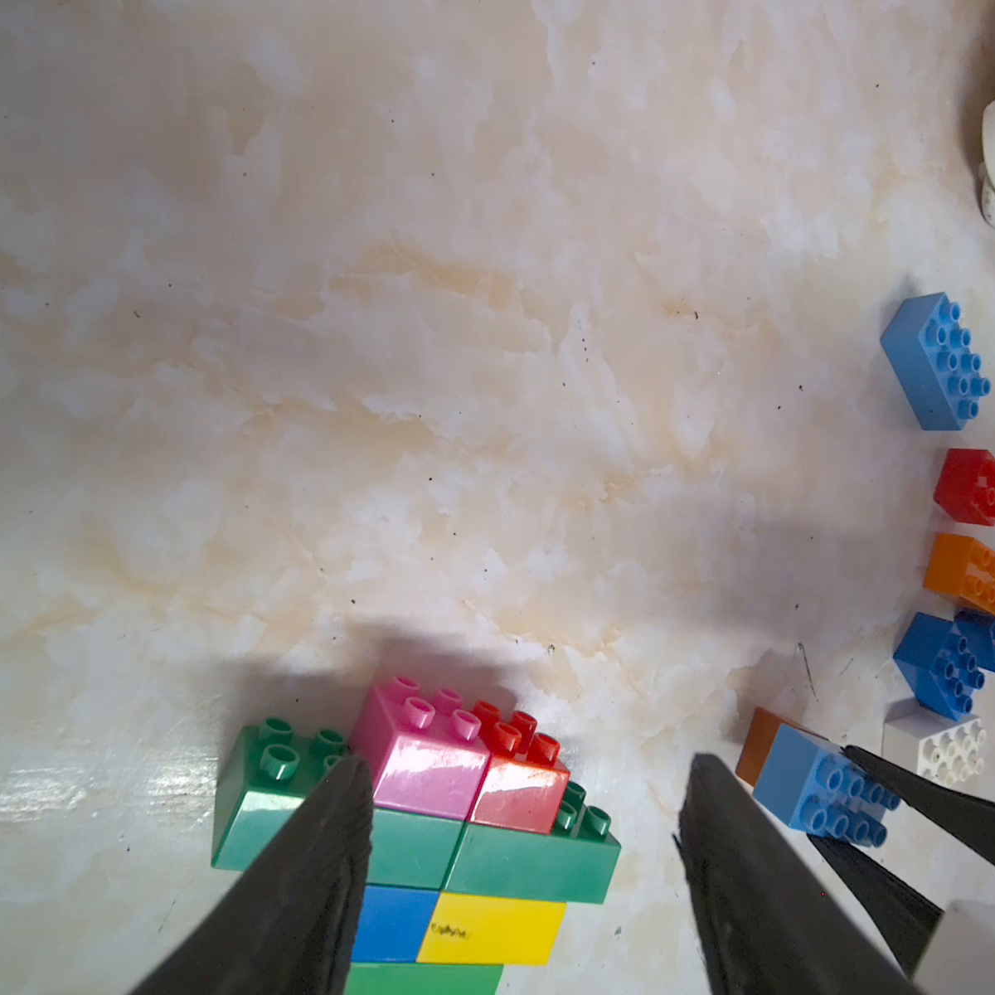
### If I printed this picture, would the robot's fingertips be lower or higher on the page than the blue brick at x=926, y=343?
lower

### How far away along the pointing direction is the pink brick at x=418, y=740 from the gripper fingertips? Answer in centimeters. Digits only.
4.4

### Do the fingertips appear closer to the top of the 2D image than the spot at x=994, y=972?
yes

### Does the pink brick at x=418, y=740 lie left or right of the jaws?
left

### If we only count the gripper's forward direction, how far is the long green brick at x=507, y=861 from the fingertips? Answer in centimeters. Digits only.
3.9

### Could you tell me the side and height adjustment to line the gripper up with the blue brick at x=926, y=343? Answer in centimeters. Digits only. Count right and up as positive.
+20.3, +1.9

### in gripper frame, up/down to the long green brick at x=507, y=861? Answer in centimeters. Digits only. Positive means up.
-8.6

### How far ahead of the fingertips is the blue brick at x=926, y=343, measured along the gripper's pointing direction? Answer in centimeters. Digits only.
21.3

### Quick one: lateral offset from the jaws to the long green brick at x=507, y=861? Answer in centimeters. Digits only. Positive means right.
-0.4

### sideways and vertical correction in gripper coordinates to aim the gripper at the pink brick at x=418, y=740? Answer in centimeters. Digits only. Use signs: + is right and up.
-2.8, -4.2

